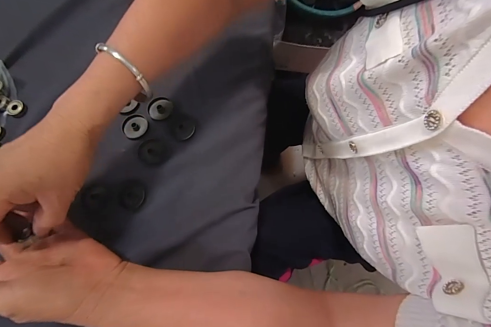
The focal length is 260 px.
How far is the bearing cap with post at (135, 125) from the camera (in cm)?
33.2
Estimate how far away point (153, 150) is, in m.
0.317
